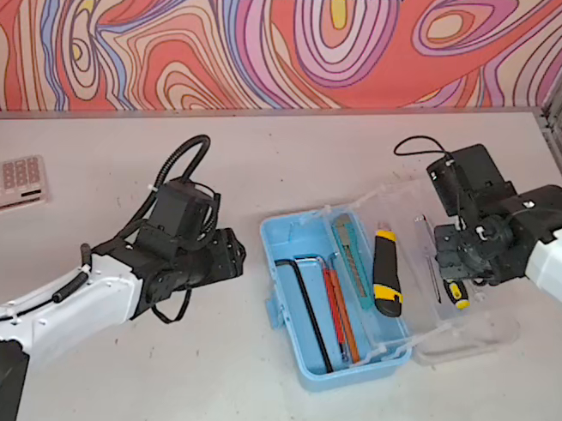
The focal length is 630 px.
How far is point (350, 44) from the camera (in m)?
1.17
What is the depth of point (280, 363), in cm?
91.6
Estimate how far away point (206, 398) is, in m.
0.90
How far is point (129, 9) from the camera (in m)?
1.11
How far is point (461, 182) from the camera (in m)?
0.66
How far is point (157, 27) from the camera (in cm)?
113.3
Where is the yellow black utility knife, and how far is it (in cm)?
(388, 300), 88.1 cm
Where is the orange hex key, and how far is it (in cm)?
(349, 333), 93.4 cm
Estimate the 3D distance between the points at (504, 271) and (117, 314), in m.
0.45
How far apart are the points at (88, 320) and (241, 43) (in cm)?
71.1
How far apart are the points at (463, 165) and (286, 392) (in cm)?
42.4
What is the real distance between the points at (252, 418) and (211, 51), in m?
0.66
